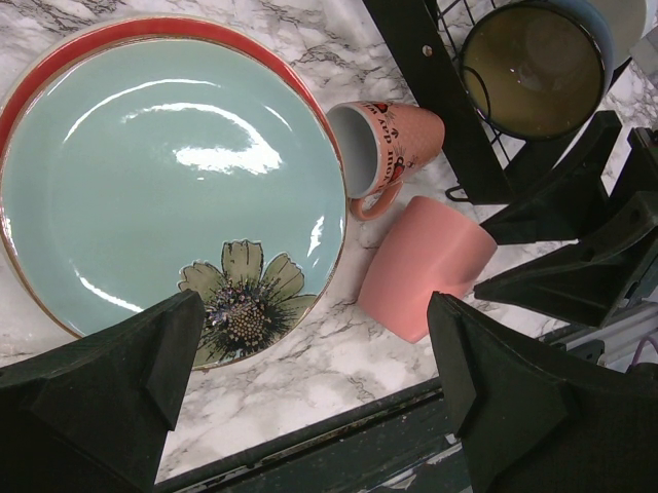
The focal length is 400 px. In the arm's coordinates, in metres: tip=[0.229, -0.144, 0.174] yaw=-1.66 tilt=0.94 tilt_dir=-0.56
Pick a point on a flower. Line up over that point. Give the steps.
Flower: at (252, 310)
Going straight down, the gripper lands at: (213, 268)
Offset right in the picture ≈ 0.025 m
Offset up in the picture ≈ -0.030 m
Picture right, in the arm's axes = (cos(yaw), sin(yaw)) = (cos(-1.66), sin(-1.66)) = (-0.089, -0.996)
Picture up, in the arm's axes = (-sin(yaw), cos(yaw)) = (0.996, -0.089)
Move = offset right · picture right + offset up · picture up = 0.025 · (-0.089, -0.996) + (-0.030) · (0.996, -0.089) = (-0.032, -0.022) m
New position = tip + move = (0.229, -0.144) + (-0.032, -0.022) = (0.197, -0.166) m
Length of the move = √((-0.032)² + (-0.022)²) = 0.039 m
Lined up before the move (within 0.02 m)? 0.039 ≥ 0.02, so no
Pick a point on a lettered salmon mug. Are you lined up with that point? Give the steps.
Lettered salmon mug: at (387, 139)
Going straight down, the gripper lands at: (213, 268)
Offset right in the picture ≈ 0.106 m
Offset up in the picture ≈ 0.086 m
Picture right, in the arm's axes = (cos(yaw), sin(yaw)) = (cos(-1.66), sin(-1.66)) = (-0.089, -0.996)
Picture up, in the arm's axes = (-sin(yaw), cos(yaw)) = (0.996, -0.089)
Move = offset right · picture right + offset up · picture up = 0.106 · (-0.089, -0.996) + 0.086 · (0.996, -0.089) = (0.076, -0.113) m
New position = tip + move = (0.229, -0.144) + (0.076, -0.113) = (0.305, -0.257) m
Length of the move = √(0.076² + (-0.113)²) = 0.136 m
Lined up (within 0.02 m)? 0.136 ≥ 0.02, so no
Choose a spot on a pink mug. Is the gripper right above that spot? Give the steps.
Pink mug: at (435, 251)
Going straight down, the gripper lands at: (213, 268)
Offset right in the picture ≈ 0.150 m
Offset up in the picture ≈ 0.008 m
Picture right, in the arm's axes = (cos(yaw), sin(yaw)) = (cos(-1.66), sin(-1.66)) = (-0.089, -0.996)
Picture up, in the arm's axes = (-sin(yaw), cos(yaw)) = (0.996, -0.089)
Move = offset right · picture right + offset up · picture up = 0.150 · (-0.089, -0.996) + 0.008 · (0.996, -0.089) = (-0.005, -0.150) m
New position = tip + move = (0.229, -0.144) + (-0.005, -0.150) = (0.224, -0.294) m
Length of the move = √((-0.005)² + (-0.150)²) = 0.150 m
Lined up (within 0.02 m)? 0.150 ≥ 0.02, so no
